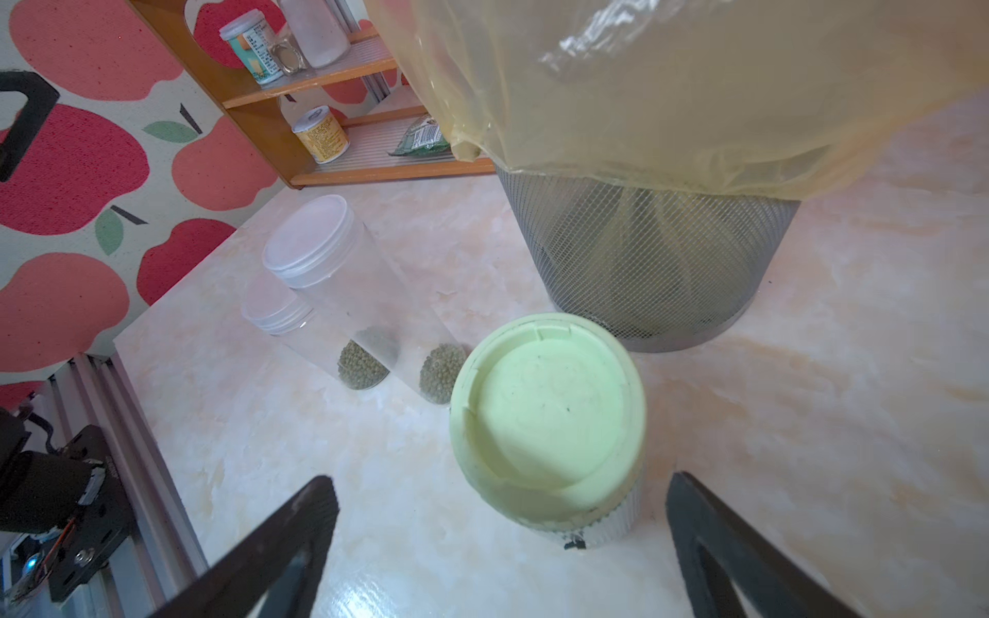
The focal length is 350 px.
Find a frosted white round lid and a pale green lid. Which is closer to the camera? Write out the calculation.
Frosted white round lid: at (310, 245), depth ≈ 18.2 cm
Pale green lid: at (547, 404), depth ≈ 13.3 cm
Comparison: 13.3 < 18.2
Answer: pale green lid
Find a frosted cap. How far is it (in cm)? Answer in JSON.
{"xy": [273, 307], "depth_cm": 26.0}
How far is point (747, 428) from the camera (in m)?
0.230
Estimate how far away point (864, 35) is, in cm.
8.5
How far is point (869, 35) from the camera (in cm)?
8.5
